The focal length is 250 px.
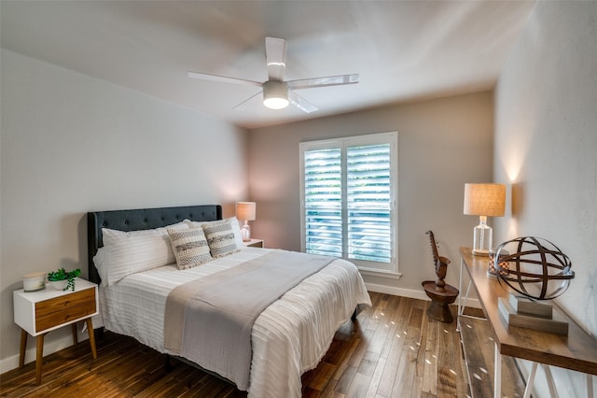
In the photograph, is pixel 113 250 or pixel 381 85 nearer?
pixel 113 250

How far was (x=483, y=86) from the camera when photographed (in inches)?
112

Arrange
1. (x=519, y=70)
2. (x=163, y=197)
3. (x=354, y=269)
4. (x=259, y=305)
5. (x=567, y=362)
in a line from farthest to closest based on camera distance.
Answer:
1. (x=163, y=197)
2. (x=354, y=269)
3. (x=519, y=70)
4. (x=259, y=305)
5. (x=567, y=362)

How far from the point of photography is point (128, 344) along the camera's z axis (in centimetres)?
240

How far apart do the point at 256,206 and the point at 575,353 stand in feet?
13.4

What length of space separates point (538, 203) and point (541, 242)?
0.84ft

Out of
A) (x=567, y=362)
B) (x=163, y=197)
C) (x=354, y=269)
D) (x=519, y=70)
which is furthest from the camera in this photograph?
(x=163, y=197)

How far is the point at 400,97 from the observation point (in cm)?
314

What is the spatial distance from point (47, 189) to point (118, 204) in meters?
0.58

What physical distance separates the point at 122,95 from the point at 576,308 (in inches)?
157

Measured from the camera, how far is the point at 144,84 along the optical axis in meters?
2.71

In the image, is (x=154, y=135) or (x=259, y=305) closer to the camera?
(x=259, y=305)

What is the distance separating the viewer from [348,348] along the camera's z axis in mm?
2316

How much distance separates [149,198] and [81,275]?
1.01 m

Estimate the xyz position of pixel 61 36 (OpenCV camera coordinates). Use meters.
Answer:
(-1.78, -1.21, 1.87)

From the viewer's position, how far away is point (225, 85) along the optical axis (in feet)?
9.00

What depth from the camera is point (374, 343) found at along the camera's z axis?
7.82ft

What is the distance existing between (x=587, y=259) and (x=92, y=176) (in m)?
3.70

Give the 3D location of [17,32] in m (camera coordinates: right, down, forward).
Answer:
(-2.04, -1.21, 1.82)

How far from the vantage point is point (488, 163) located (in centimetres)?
296

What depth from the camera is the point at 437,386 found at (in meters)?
1.83

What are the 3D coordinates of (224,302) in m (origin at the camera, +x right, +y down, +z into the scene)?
(-0.51, 0.71, 1.72)
